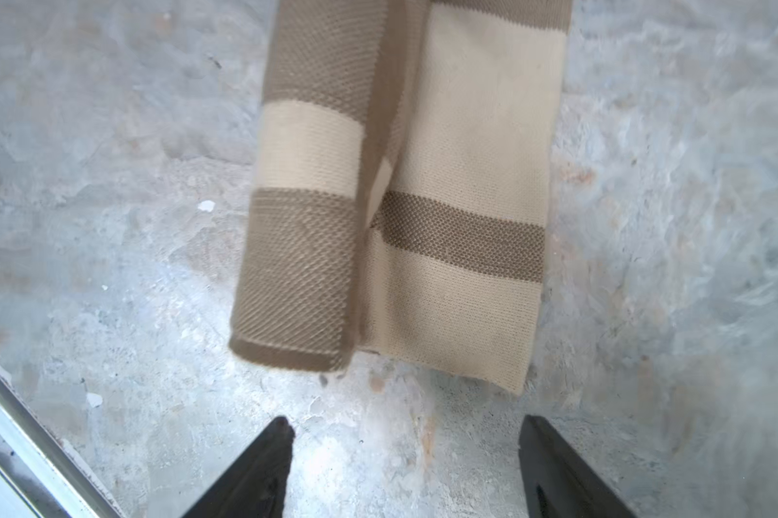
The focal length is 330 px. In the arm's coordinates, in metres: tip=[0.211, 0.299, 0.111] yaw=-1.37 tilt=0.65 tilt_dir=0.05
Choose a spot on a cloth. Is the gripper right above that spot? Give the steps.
Cloth: at (392, 261)
Where the gripper would land: (391, 362)
Offset right in the image ≈ 0.000 m
Offset up in the image ≈ 0.054 m
Image right, in the arm's axes = (cos(yaw), sin(yaw)) = (cos(-1.37), sin(-1.37)) = (0.199, -0.980)
Image up, in the arm's axes = (-sin(yaw), cos(yaw)) = (0.980, 0.199)
Move = offset right × image right + offset up × image up = 0.000 × (0.199, -0.980) + 0.054 × (0.980, 0.199) = (0.053, 0.011) m
New position = tip + move = (0.211, 0.299) + (0.053, 0.011) = (0.264, 0.310) m
Length of the move = √(0.053² + 0.011²) = 0.054 m
Lined up (within 0.02 m)? 0.054 ≥ 0.02, so no
